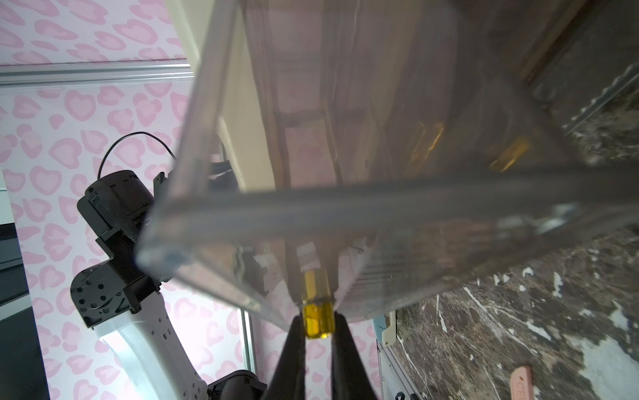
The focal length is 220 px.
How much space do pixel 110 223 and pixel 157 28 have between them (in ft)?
1.334

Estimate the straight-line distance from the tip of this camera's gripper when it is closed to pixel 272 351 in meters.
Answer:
0.701

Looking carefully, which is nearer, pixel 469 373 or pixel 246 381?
pixel 469 373

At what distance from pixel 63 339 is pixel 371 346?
2.863ft

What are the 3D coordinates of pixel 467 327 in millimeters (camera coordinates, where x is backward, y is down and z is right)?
(-307, 162, 207)

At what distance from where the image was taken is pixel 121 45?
492 mm

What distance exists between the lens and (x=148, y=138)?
0.596m

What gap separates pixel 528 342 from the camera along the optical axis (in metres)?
0.225

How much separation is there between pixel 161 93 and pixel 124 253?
0.478 m

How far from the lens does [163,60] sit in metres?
0.552

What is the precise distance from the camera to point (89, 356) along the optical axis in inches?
24.42

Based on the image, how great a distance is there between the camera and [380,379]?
2.316 ft

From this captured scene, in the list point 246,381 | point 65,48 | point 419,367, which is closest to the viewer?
point 246,381

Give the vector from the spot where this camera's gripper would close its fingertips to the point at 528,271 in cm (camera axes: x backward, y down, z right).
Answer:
(-12.2, 1.4, 20.5)

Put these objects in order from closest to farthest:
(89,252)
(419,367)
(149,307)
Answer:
(149,307) → (419,367) → (89,252)

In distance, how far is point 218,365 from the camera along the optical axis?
660 mm

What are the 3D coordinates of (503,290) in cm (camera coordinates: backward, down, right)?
(-24.7, 9.3, 20.6)

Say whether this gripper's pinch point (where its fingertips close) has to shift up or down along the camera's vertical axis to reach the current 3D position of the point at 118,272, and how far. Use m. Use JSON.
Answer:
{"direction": "down", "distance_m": 0.028}

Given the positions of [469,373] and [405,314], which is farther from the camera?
[405,314]

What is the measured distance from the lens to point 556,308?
196 mm

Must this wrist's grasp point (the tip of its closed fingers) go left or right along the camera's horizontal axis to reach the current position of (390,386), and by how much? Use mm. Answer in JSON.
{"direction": "right", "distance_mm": 205}

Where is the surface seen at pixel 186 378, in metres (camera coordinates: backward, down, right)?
(-0.321, 0.238, -0.189)

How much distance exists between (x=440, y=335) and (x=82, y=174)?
2.931 ft

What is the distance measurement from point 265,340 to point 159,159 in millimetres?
569

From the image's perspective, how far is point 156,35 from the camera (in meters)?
0.474

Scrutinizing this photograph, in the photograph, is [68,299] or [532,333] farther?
[68,299]

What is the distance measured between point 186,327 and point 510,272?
758 mm
